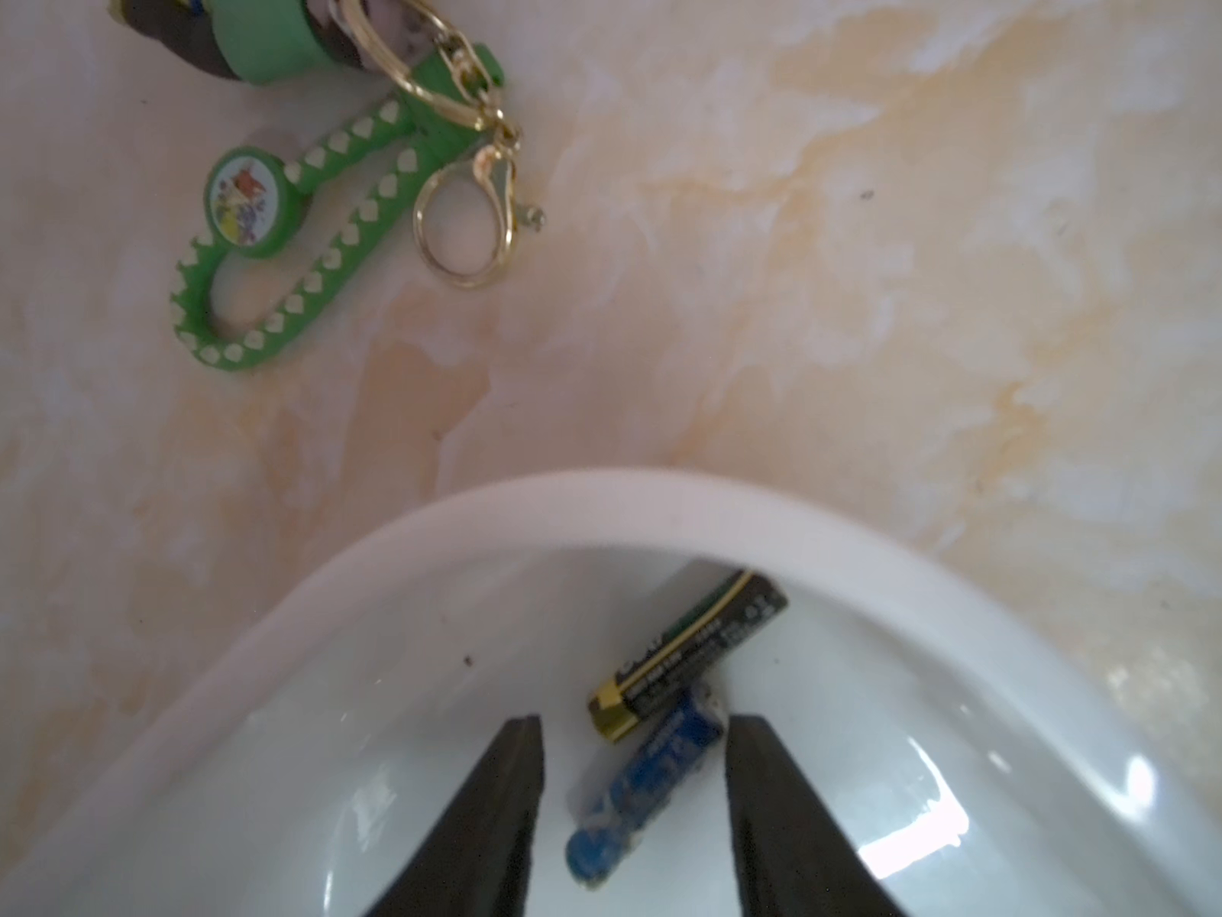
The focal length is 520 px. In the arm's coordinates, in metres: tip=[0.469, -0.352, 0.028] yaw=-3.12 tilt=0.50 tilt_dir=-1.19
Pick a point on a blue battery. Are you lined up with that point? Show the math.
Blue battery: at (643, 786)
Spot straight below the gripper: (634, 727)
Error right in the image: about 0.001 m
Error up in the image: about -0.011 m
Image right, in the arm's axes = (cos(yaw), sin(yaw)) = (cos(-3.12), sin(-3.12)) = (-1.000, -0.022)
Image up, in the arm's axes = (-sin(yaw), cos(yaw)) = (0.022, -1.000)
Move = error right * image right + error up * image up = 0.001 * (-1.000, -0.022) + (-0.011) * (0.022, -1.000) = (-0.001, 0.011) m
Target = tip + move = (0.469, -0.352) + (-0.001, 0.011) = (0.468, -0.341) m
Distance to move = sqrt((-0.001)^2 + 0.011^2) = 0.011 m
Lined up (within 0.02 m)? 0.011 < 0.02, so yes
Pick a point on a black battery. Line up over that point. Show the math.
Black battery: at (690, 659)
Spot straight below the gripper: (634, 727)
Error right in the image: about 0.010 m
Error up in the image: about 0.013 m
Image right, in the arm's axes = (cos(yaw), sin(yaw)) = (cos(-3.12), sin(-3.12)) = (-1.000, -0.022)
Image up, in the arm's axes = (-sin(yaw), cos(yaw)) = (0.022, -1.000)
Move = error right * image right + error up * image up = 0.010 * (-1.000, -0.022) + 0.013 * (0.022, -1.000) = (-0.010, -0.013) m
Target = tip + move = (0.469, -0.352) + (-0.010, -0.013) = (0.459, -0.365) m
Distance to move = sqrt((-0.010)^2 + (-0.013)^2) = 0.016 m
Lined up already (within 0.02 m)? 0.016 < 0.02, so yes
